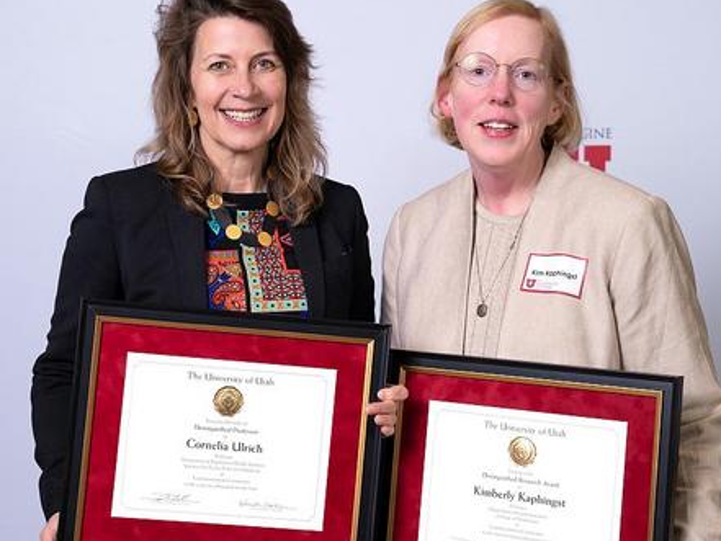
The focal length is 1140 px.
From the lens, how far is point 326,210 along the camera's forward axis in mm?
2307

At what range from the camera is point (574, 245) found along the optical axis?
203cm

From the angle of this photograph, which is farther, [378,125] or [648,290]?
[378,125]

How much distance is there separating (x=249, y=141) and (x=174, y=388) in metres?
0.53

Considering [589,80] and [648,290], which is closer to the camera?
[648,290]

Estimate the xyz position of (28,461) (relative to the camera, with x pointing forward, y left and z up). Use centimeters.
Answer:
(379, 110, -64)

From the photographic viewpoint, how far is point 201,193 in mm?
2184

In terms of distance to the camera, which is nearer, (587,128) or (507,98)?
(507,98)

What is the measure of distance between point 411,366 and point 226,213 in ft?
1.62

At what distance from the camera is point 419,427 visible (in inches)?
77.3

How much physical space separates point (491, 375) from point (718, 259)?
1923 mm

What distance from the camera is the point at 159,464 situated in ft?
6.26

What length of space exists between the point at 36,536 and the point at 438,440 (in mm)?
2291

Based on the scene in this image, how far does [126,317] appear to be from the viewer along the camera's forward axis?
1.89m

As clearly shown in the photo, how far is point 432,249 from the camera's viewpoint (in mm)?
2251

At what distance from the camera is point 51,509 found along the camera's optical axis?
2021 mm

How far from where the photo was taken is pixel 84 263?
211 cm

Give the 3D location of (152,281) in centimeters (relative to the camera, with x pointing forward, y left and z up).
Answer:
(209, 38, -2)

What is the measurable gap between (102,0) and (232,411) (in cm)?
222

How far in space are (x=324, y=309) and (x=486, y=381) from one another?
0.39 meters

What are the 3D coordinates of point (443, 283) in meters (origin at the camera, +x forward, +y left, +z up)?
(2.19, -0.16, -0.03)
